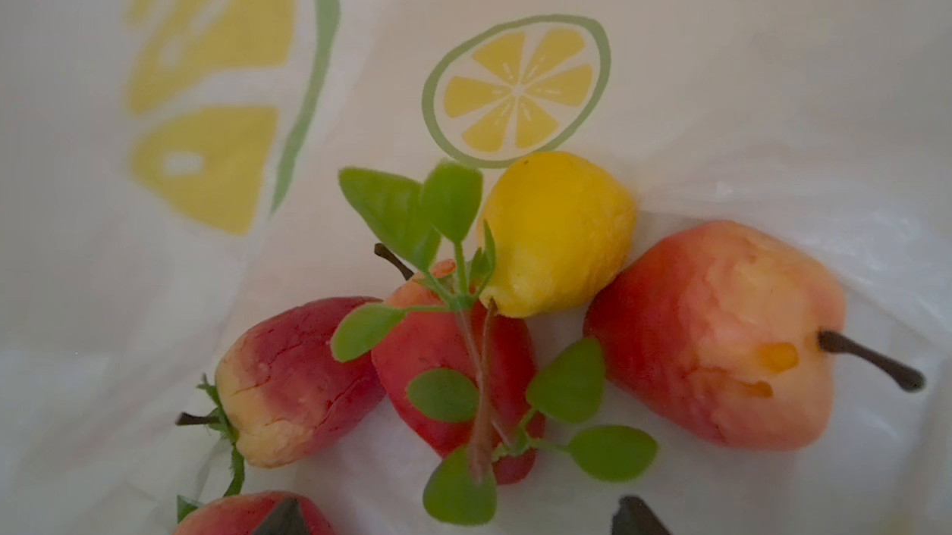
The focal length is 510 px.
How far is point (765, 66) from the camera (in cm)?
21.0
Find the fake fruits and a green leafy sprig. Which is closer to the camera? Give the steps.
Fake fruits: pixel (716, 336), depth ≈ 13.0 cm
Green leafy sprig: pixel (443, 396), depth ≈ 15.8 cm
Depths: 13.0 < 15.8
Answer: fake fruits
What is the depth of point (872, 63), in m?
0.190
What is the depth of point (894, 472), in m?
0.133
